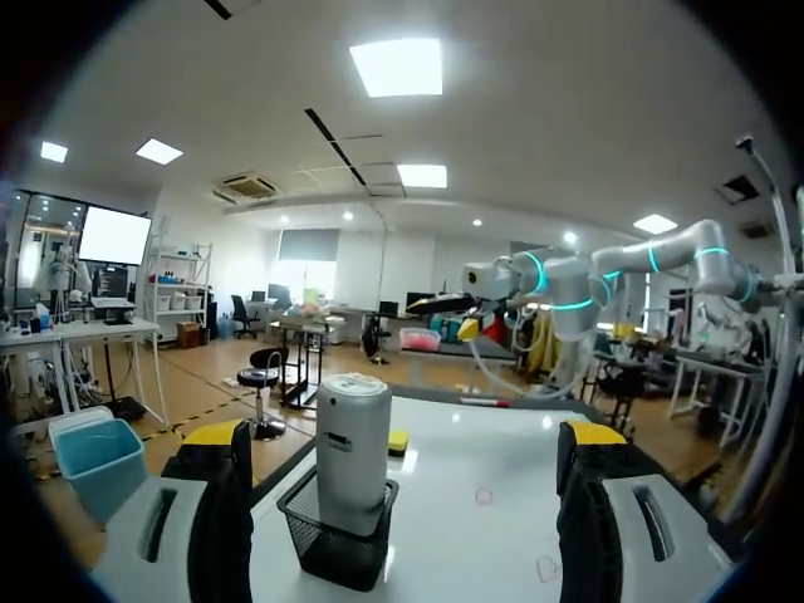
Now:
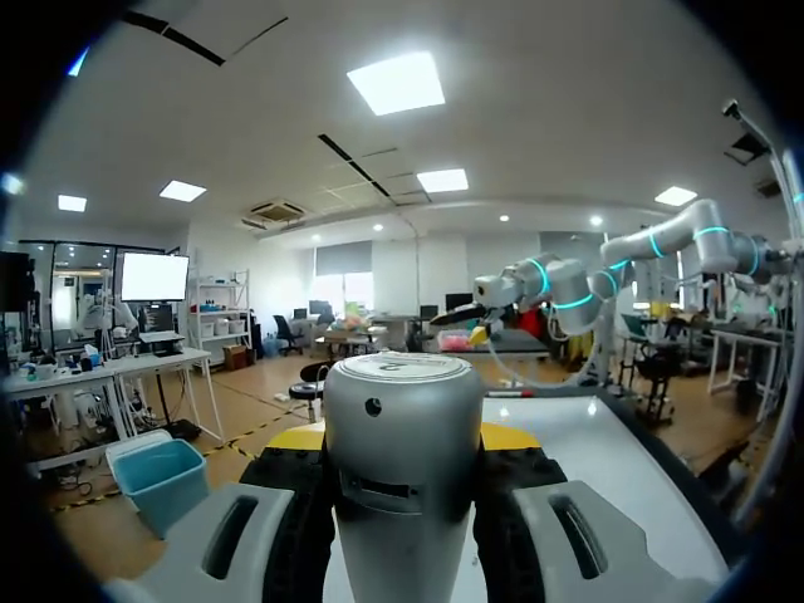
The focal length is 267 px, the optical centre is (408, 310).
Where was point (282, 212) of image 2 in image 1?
[254, 188]
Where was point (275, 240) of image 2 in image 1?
[243, 217]
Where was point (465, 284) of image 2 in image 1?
[428, 284]
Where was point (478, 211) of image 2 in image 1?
[452, 212]
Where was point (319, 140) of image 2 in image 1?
[305, 114]
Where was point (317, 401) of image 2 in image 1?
[266, 390]
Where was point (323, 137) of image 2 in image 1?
[310, 112]
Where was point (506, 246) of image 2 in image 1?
[475, 251]
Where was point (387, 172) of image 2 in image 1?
[367, 159]
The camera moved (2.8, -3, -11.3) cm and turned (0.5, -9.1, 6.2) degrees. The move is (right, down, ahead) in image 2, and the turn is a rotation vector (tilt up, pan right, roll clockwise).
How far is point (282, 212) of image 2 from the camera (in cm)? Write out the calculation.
In image 1: (254, 188)
Lens distortion: too large to triangulate
Depth ≈ 387.6 cm
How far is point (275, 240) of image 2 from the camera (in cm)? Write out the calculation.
In image 1: (243, 217)
Lens distortion: too large to triangulate
Depth ≈ 500.9 cm
